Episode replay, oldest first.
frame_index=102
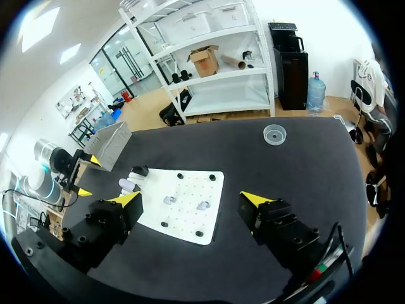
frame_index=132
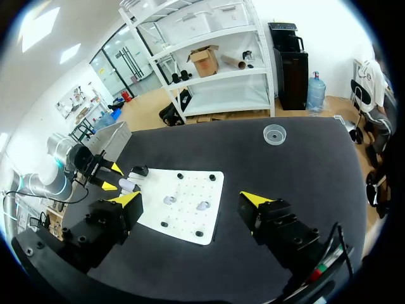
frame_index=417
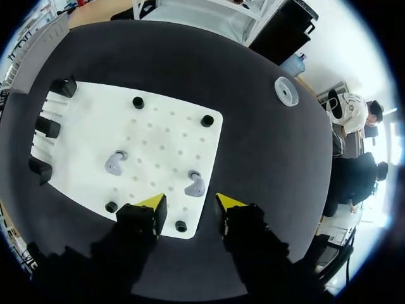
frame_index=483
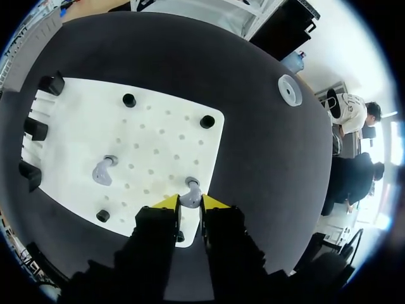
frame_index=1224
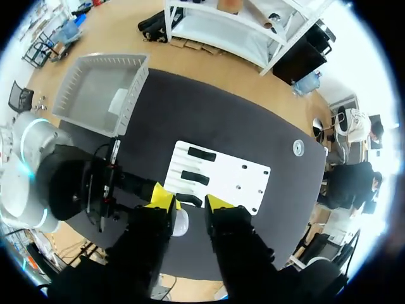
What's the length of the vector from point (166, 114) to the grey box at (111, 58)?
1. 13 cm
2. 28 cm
2
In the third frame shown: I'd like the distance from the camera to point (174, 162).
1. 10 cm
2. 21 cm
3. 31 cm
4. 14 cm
4
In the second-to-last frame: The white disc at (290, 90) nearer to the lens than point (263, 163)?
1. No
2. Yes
1
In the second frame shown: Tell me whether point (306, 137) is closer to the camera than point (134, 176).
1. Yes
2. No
1
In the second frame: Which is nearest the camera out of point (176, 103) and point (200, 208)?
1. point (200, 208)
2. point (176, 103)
1
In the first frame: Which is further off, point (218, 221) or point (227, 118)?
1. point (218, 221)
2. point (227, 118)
2
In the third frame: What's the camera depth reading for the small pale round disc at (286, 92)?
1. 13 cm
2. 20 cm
2
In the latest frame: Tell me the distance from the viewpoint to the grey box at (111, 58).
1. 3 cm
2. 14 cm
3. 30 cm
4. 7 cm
3
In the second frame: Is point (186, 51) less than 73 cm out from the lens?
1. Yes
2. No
2
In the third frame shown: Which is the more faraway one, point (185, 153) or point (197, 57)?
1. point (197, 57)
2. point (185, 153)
1
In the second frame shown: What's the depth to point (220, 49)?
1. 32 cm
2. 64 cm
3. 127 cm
3
